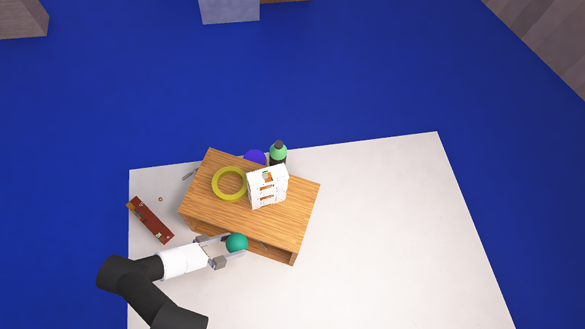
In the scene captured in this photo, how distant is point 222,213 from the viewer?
101.6 centimetres

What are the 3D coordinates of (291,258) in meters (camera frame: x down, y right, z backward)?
(0.286, -0.003, -1.075)

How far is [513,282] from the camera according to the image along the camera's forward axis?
211.9 cm

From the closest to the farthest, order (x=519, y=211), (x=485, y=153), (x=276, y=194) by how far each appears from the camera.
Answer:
(x=276, y=194) < (x=519, y=211) < (x=485, y=153)

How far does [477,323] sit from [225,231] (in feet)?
2.876

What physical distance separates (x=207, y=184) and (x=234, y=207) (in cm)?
10.9

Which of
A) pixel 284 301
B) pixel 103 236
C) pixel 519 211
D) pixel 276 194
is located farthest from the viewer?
pixel 519 211

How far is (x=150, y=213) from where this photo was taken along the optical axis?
3.882ft

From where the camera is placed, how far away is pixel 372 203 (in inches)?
51.17

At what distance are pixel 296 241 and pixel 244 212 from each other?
169 mm

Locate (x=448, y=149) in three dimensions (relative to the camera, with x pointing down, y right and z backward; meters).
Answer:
(-0.107, 1.095, -2.483)

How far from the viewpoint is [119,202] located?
2.151 metres

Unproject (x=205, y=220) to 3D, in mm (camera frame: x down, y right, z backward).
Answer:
(158, -247, -1003)

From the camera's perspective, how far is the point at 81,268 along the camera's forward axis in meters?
1.977

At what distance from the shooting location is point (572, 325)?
203.8 cm

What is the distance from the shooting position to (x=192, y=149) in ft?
7.675

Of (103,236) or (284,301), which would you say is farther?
(103,236)

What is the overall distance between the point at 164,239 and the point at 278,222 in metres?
0.407

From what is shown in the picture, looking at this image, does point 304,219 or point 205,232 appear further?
point 205,232

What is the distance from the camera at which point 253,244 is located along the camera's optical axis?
1189mm

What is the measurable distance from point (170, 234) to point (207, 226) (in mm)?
121

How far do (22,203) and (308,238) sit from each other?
1878mm

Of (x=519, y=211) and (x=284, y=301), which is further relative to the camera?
(x=519, y=211)
